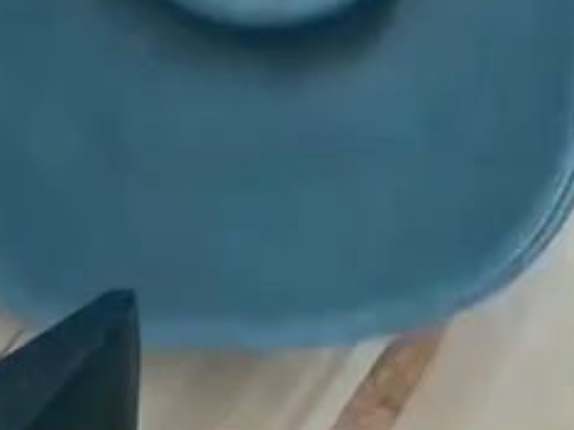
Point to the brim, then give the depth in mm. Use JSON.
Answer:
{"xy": [228, 128], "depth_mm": 192}

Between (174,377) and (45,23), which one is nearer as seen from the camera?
(45,23)

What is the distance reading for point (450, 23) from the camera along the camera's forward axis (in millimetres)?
184

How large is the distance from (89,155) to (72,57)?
23 mm

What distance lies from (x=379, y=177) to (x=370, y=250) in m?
0.02

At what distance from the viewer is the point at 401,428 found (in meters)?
0.23

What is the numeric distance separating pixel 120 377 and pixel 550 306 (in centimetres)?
20.7

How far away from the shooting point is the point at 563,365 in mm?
262

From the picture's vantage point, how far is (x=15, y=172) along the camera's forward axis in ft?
0.57

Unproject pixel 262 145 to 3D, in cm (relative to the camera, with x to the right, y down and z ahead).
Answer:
(-0.6, -1.7, 19.3)

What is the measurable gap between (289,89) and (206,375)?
0.08 m

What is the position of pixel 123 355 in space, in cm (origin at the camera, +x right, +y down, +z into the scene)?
(-1.8, 1.6, 9.0)

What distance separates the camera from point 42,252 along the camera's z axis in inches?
6.87

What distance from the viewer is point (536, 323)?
26.0 cm

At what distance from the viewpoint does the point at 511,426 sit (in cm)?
25.0

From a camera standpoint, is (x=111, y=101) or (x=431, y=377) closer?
(x=111, y=101)

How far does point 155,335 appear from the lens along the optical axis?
0.601 feet

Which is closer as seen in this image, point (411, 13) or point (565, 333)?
point (411, 13)
